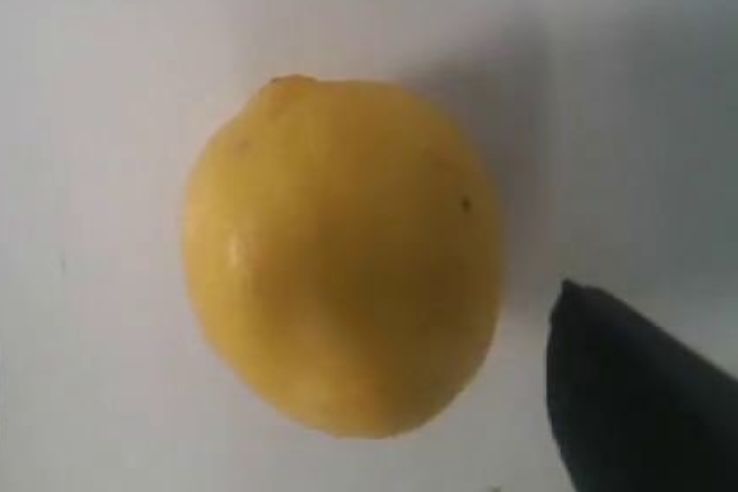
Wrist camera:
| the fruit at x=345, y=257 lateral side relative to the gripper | Right. |
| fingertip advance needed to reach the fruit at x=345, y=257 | 0.7in. |
